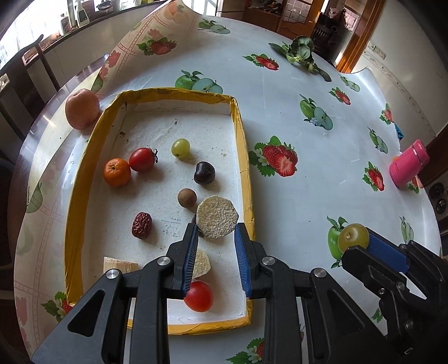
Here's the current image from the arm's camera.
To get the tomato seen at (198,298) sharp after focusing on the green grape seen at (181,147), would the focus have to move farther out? no
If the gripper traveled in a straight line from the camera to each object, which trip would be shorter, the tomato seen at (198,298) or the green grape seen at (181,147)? the tomato
